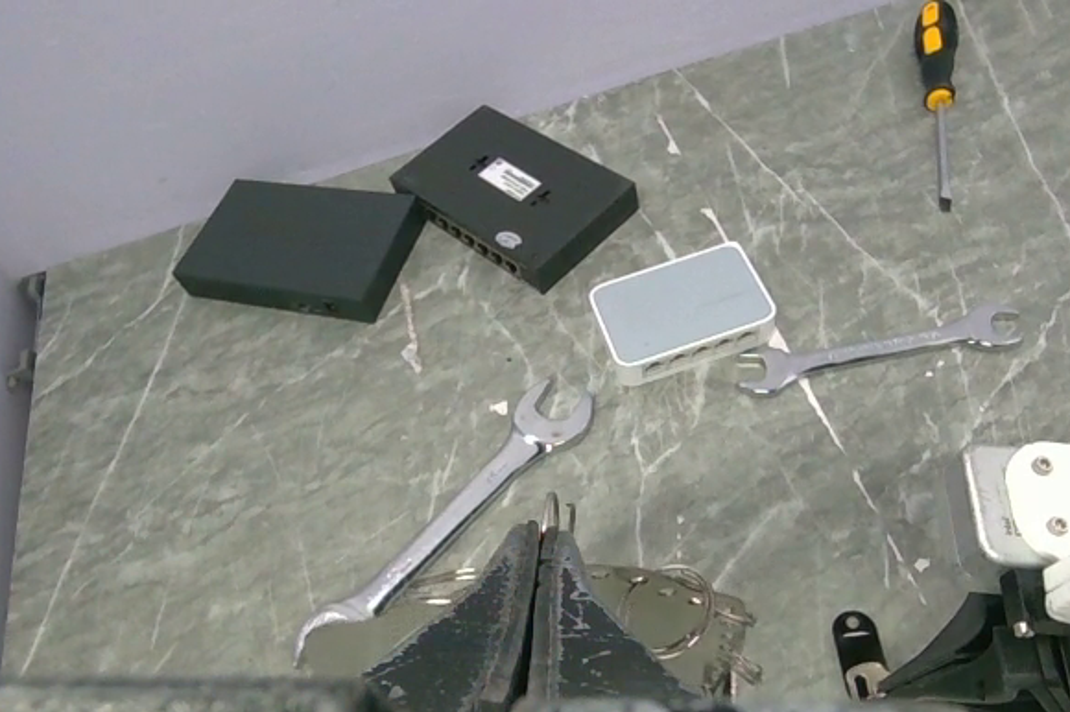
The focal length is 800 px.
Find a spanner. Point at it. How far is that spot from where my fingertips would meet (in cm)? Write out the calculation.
Where the fingertips would meet: at (546, 541), depth ≈ 14.9 cm
Spanner: at (974, 331), depth ≈ 47.6 cm
Ahead = object depth - fingertip depth = 47.6 - 14.9 = 32.7 cm
Right of the fingertips ≈ 24.4 cm
Down from the fingertips ≈ -8.8 cm
Total distance = √(ahead² + right² + down²) = √(32.7² + 24.4² + (-8.8)²) = 41.7 cm
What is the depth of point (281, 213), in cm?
58.8
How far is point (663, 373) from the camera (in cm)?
49.3
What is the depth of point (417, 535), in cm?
45.9
